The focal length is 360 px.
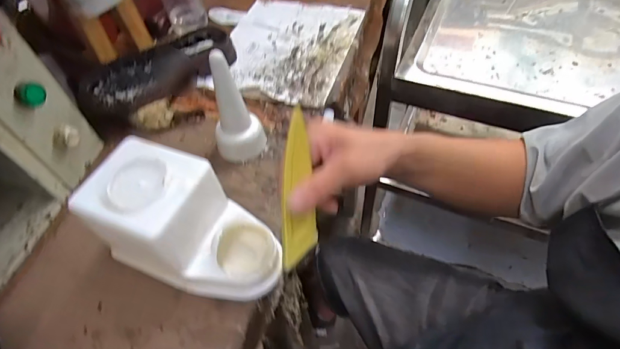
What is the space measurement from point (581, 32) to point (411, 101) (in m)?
0.313

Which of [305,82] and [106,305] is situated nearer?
[106,305]

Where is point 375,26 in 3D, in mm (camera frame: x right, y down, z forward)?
(156, -351, 862)

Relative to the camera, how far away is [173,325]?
0.391m

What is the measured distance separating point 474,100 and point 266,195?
33.7 centimetres

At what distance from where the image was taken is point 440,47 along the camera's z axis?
1.910ft

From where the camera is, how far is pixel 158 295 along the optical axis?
0.411m

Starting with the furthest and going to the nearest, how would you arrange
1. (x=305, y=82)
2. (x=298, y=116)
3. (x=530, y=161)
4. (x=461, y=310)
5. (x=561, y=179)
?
(x=305, y=82) → (x=461, y=310) → (x=530, y=161) → (x=561, y=179) → (x=298, y=116)

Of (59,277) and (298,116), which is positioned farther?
(59,277)

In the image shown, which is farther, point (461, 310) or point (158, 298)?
point (461, 310)

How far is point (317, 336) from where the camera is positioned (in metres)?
1.010

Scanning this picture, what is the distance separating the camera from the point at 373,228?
100.2 cm

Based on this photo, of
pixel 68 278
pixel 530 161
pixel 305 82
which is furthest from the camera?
pixel 305 82

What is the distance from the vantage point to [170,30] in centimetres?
70.5

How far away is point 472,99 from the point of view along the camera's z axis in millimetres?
539

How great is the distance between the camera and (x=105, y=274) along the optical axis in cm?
43.0

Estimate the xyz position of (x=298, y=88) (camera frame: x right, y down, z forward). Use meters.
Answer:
(-0.018, -0.140, 0.594)

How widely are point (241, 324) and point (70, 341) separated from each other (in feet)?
0.594

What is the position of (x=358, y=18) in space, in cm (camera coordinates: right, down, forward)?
(9.6, -30.8, 71.6)

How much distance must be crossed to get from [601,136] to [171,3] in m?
0.696

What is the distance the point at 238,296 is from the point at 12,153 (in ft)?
1.008

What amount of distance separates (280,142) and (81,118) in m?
0.275

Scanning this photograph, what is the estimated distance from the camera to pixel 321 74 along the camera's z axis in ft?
1.994
